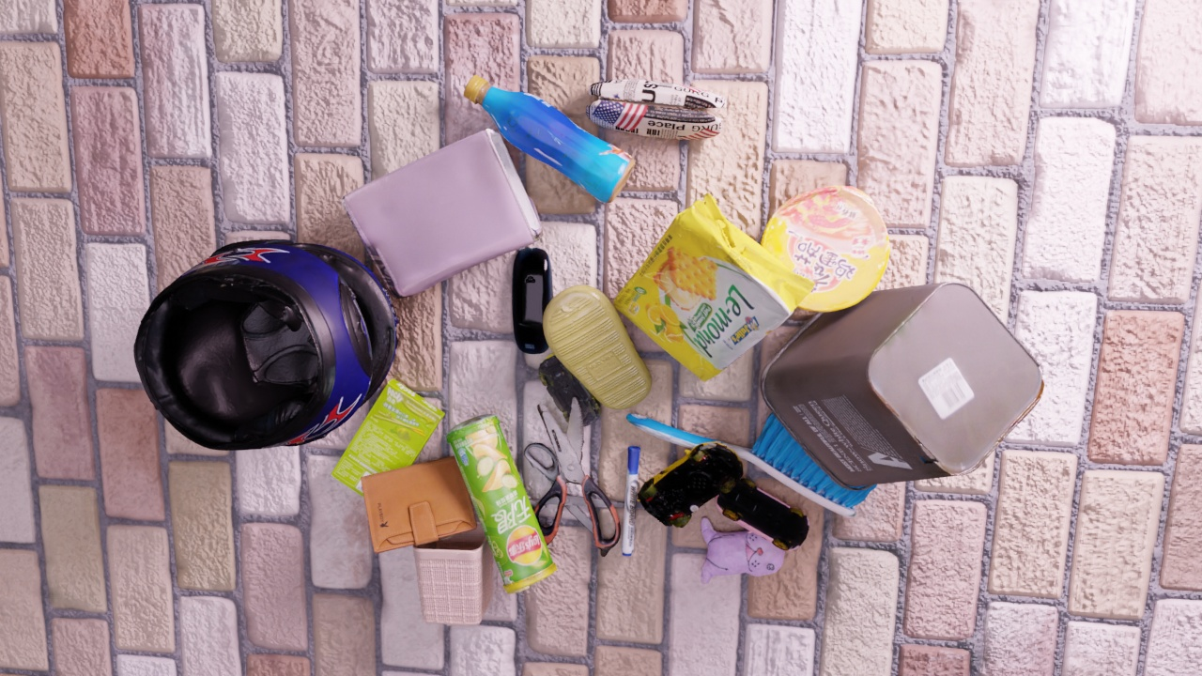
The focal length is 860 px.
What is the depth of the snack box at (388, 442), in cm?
113.8
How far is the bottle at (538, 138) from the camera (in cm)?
102.7
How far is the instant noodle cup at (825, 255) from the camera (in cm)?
99.4
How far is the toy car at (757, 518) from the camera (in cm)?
108.8
